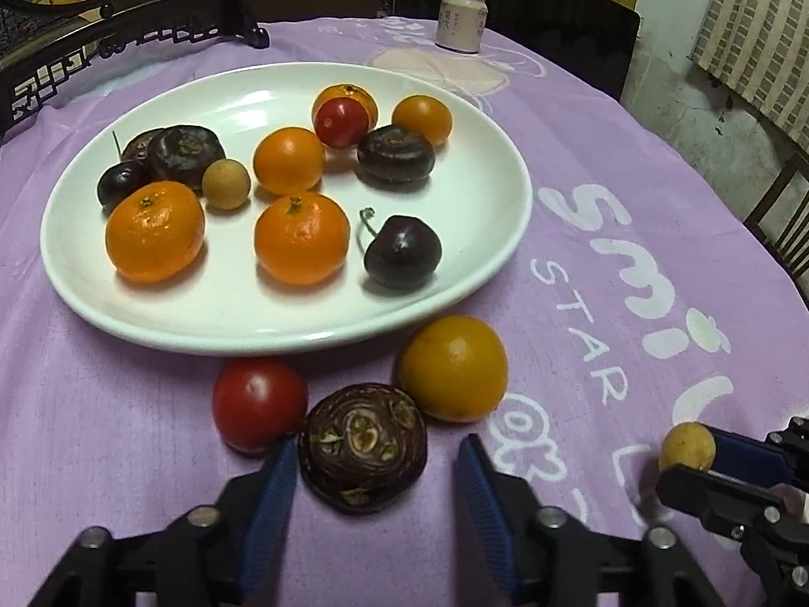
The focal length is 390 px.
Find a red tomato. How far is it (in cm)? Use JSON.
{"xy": [261, 398], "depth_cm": 10.9}
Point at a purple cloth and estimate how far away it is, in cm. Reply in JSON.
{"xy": [639, 313], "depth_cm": 17.5}
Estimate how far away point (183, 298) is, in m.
0.145
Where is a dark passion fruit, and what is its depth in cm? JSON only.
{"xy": [363, 436], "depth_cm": 10.9}
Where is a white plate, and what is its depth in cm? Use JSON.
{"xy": [476, 194], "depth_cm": 19.1}
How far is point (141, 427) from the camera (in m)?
0.121
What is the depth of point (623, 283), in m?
0.186
